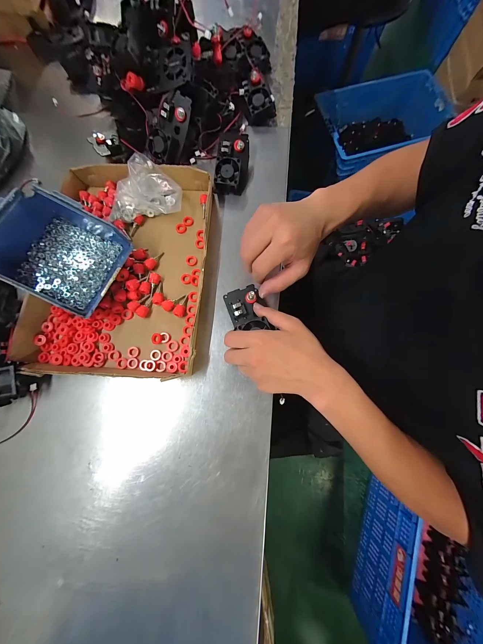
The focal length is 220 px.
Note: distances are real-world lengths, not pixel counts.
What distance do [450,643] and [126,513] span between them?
1388 mm

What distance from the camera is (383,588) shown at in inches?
29.73

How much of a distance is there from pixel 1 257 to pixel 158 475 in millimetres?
349

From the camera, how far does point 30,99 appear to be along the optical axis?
542mm

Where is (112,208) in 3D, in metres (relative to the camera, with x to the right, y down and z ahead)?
(-0.207, -0.180, 0.353)

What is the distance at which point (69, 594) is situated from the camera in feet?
0.780

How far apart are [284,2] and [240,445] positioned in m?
0.895

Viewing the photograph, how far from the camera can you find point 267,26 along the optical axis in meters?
0.487

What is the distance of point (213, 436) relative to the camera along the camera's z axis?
0.952 ft

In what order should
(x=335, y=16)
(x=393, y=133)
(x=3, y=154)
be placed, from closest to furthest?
(x=3, y=154) < (x=335, y=16) < (x=393, y=133)

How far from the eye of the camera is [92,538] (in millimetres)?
254

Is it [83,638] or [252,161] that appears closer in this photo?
[83,638]

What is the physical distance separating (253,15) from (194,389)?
78.4cm

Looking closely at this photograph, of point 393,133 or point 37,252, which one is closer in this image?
point 37,252

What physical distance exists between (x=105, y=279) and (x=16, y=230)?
0.129 meters

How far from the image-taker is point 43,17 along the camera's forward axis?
0.459 m

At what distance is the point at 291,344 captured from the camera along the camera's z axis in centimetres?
25.3

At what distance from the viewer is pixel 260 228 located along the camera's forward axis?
0.250 metres

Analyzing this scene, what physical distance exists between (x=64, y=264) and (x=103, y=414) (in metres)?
0.218

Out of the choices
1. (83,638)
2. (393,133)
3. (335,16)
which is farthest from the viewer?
(393,133)

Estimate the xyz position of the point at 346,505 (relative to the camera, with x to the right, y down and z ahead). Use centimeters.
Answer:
(44.7, 79.4, 94.1)

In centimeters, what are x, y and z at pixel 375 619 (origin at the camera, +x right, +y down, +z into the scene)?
(45.4, 101.1, 73.6)
